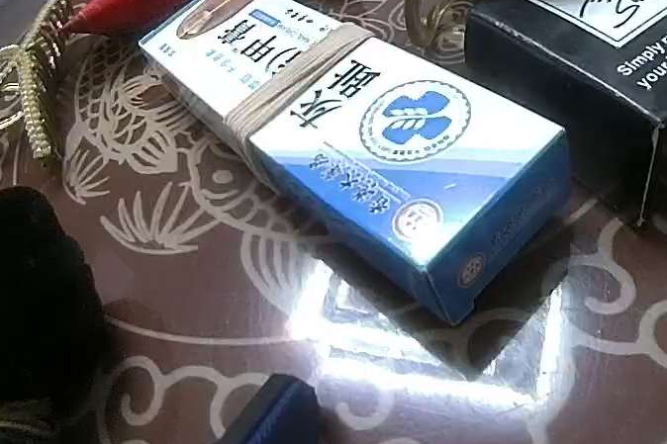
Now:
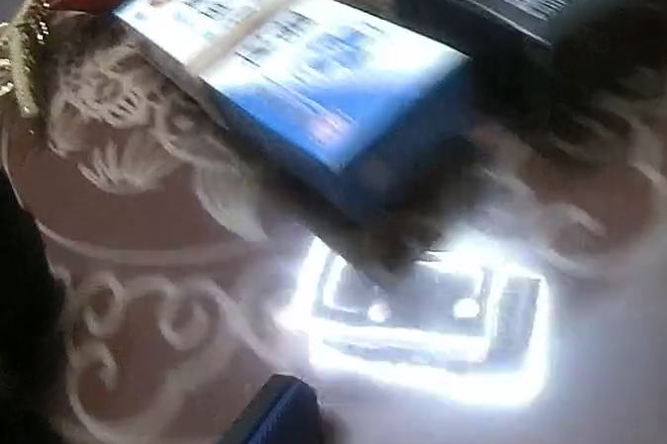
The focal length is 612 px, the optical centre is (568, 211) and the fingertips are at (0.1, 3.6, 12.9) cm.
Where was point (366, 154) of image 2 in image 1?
[463, 255]
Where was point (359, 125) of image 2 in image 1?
[451, 216]
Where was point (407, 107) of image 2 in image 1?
[506, 198]
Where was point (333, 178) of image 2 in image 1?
[423, 279]
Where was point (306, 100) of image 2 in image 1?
[381, 179]
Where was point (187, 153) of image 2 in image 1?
[227, 214]
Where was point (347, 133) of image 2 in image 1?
[437, 226]
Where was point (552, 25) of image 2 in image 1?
[657, 94]
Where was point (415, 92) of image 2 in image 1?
[515, 181]
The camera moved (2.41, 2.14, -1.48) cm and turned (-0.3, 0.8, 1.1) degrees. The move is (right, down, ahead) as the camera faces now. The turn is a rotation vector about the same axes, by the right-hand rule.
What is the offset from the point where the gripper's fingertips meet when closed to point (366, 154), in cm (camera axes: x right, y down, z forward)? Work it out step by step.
In image 1: (463, 255)
Lens distortion: small
With the camera's turn undone = (463, 255) rotated by (0.3, -0.8, -1.1) degrees = (455, 254)
Parallax in y = 254 − 154 = 100 px
Pixels from centre = 254 − 211 = 43 px
Depth = (focal length × move down − pixels from centre × move ahead) ÷ parallax = (612 × 2.14 − 43 × (-1.48)) ÷ 100 = (1309.68 − (-63.64)) ÷ 100 = 1373.32 ÷ 100 = 13.7 cm
Right of the camera ≈ -4.7 cm
Down from the camera ≈ -1.3 cm
Offset = (right, down, depth) − fingertips = (-4.7, -1.3, 13.7) − (0.1, 3.6, 12.9) = (-4.8, -4.9, 0.8) cm
Would the fingertips close on that exact spot? no
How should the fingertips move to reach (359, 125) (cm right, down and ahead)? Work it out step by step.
In image 1: (451, 216)
Lens distortion: small
With the camera's turn undone = (451, 216) rotated by (0.3, -0.8, -1.1) degrees = (442, 215)
Parallax in y = 215 − 125 = 90 px
Pixels from centre = 215 − 211 = 4 px
Depth = (focal length × move down − pixels from centre × move ahead) ÷ parallax = (612 × 2.14 − 4 × (-1.48)) ÷ 90 = (1309.68 − (-5.92)) ÷ 90 = 1315.6 ÷ 90 = 14.6 cm
Right of the camera ≈ -5.3 cm
Down from the camera ≈ -2.2 cm
Offset = (right, down, depth) − fingertips = (-5.3, -2.2, 14.6) − (0.1, 3.6, 12.9) = (-5.4, -5.8, 1.7) cm
Would the fingertips close on that exact spot? no
